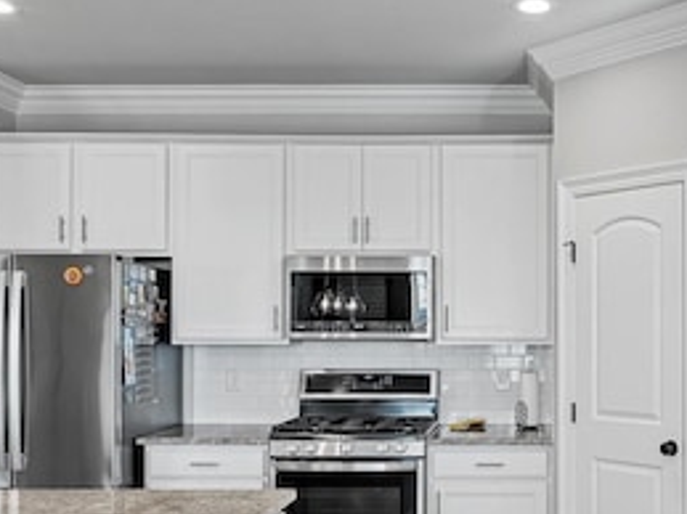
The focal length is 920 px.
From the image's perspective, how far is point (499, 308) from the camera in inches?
179

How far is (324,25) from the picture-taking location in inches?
162

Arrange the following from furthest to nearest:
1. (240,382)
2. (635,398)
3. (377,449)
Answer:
1. (240,382)
2. (377,449)
3. (635,398)

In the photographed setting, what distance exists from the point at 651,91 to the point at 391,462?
206 centimetres

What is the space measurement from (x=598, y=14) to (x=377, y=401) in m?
2.28

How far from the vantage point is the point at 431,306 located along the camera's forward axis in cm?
460

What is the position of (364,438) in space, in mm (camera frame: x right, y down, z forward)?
(106, 866, 4389)

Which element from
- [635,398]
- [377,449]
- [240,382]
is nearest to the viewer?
[635,398]

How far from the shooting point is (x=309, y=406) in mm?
4990

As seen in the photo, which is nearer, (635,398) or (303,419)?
(635,398)

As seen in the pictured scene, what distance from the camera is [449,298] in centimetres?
461

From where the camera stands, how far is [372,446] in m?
4.34

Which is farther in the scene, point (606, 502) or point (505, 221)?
point (505, 221)

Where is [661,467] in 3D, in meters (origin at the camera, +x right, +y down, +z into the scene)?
(1.29, 0.86, 3.54)

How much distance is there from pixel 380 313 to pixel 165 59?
1.58 m

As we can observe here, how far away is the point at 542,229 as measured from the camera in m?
4.54

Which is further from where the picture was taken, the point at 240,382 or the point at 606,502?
the point at 240,382

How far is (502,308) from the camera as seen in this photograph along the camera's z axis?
455cm

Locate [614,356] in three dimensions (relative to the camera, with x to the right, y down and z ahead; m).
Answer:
(1.16, 0.42, 3.81)

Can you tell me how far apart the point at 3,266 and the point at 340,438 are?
1.69 meters

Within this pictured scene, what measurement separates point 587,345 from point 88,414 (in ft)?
7.45

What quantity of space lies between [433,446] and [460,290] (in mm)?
797

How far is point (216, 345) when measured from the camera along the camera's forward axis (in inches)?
200
